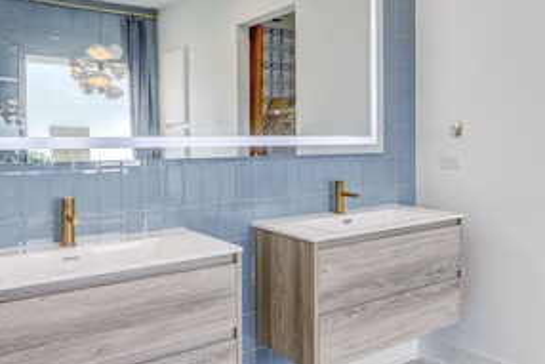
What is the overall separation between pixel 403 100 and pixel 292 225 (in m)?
1.01

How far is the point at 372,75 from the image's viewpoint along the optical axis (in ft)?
8.79

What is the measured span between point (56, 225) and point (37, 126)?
329 millimetres

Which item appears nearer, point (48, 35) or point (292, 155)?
point (48, 35)

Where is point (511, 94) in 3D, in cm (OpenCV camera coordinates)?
(108, -40, 239)

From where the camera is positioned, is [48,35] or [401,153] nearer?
[48,35]

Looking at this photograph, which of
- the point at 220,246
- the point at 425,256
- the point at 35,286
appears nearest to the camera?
the point at 35,286

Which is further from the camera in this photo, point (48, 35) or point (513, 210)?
point (513, 210)

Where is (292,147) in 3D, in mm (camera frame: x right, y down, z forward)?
(97, -152, 2424)

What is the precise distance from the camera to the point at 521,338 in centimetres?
243

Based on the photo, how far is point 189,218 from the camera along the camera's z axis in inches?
85.8

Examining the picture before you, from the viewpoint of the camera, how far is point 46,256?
185cm

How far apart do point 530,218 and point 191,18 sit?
1.66 m

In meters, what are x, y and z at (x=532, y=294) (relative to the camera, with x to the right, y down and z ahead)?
(1.16, 0.50, 2.37)

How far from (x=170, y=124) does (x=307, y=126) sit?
0.65 metres

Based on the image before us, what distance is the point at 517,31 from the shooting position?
2.35 metres

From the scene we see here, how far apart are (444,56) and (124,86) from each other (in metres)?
1.56

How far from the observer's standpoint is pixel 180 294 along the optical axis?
5.61ft

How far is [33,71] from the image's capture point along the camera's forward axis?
1862mm

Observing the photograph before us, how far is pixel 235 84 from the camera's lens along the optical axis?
2.28 meters

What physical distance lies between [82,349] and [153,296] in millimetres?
222

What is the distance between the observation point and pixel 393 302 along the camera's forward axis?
223 centimetres

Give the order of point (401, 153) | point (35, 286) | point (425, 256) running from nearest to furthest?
point (35, 286)
point (425, 256)
point (401, 153)
